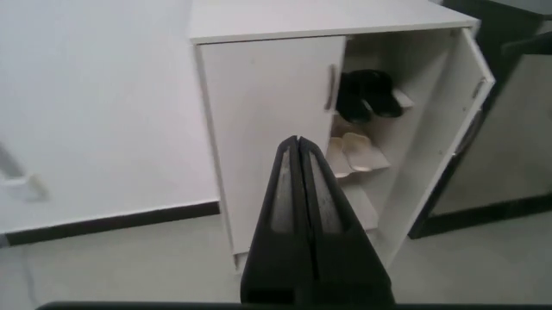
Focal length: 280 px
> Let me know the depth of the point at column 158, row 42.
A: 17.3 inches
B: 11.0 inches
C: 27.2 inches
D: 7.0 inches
C
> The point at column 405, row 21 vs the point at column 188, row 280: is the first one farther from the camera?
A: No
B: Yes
A
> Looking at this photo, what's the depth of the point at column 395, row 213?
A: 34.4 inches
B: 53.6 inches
A
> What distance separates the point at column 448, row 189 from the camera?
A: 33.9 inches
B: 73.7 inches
A
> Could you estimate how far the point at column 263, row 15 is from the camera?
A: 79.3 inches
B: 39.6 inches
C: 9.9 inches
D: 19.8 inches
D
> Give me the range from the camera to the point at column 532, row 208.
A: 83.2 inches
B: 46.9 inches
B
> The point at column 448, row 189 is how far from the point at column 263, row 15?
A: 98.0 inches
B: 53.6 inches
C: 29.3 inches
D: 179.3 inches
C
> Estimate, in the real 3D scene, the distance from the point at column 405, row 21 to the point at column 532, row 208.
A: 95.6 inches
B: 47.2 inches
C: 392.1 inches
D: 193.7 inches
B
